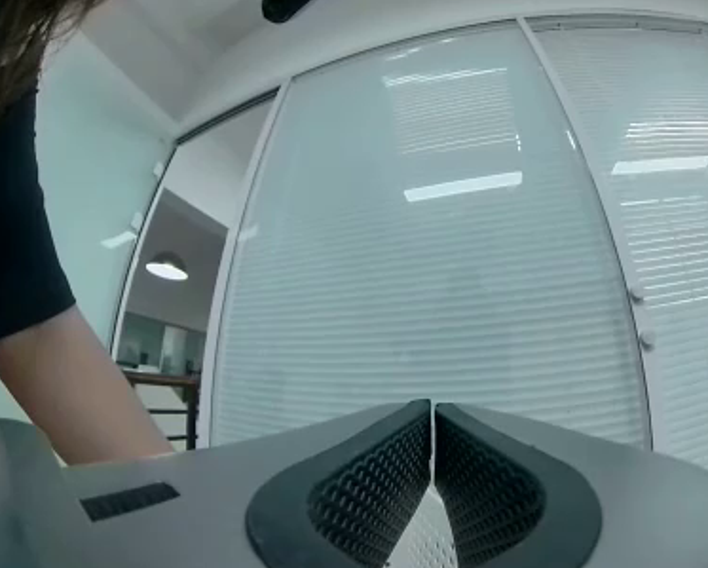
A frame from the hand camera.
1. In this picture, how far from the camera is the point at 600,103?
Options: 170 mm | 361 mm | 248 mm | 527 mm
527 mm
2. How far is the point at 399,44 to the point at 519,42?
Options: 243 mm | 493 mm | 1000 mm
493 mm
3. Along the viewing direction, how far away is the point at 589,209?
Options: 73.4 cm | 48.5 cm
48.5 cm
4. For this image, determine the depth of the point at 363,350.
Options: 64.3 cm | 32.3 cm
64.3 cm
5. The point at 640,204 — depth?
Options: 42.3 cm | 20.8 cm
42.3 cm
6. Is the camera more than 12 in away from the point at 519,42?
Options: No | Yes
Yes
